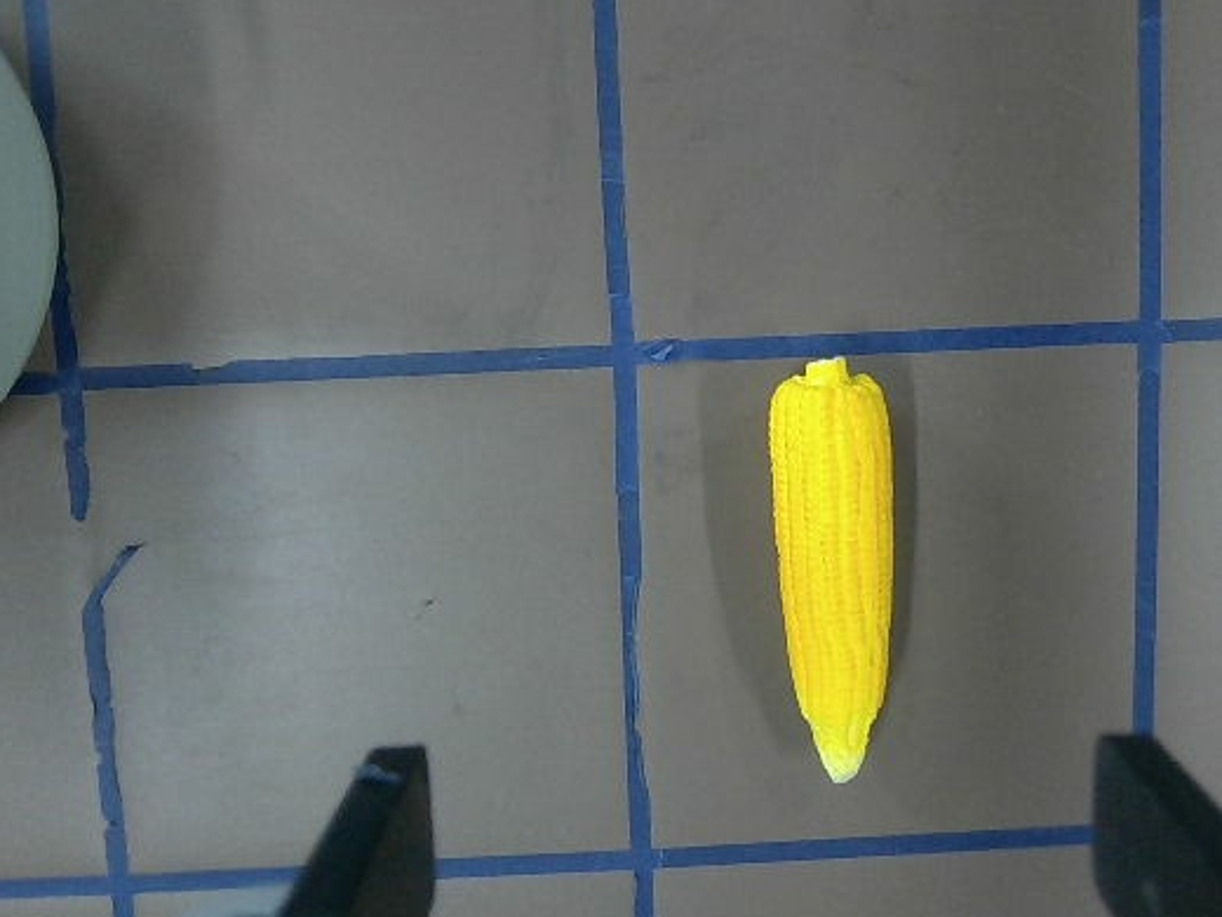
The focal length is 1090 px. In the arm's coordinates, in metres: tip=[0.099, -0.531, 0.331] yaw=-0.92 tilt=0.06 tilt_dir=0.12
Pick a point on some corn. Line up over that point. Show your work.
Corn: at (828, 417)
Where the gripper would land: (684, 467)
Error right in the image ~ 0.058 m
Error up in the image ~ 0.025 m
Image right, in the arm's axes = (cos(yaw), sin(yaw)) = (cos(-0.92), sin(-0.92)) = (0.606, -0.796)
Image up, in the arm's axes = (-sin(yaw), cos(yaw)) = (0.796, 0.606)
Move = error right * image right + error up * image up = 0.058 * (0.606, -0.796) + 0.025 * (0.796, 0.606) = (0.055, -0.031) m
Goal = tip + move = (0.099, -0.531) + (0.055, -0.031) = (0.154, -0.562) m
Length of the move = sqrt(0.055**2 + (-0.031)**2) = 0.063 m
Lined up before the move (within 0.02 m)? 0.063 >= 0.02, so no
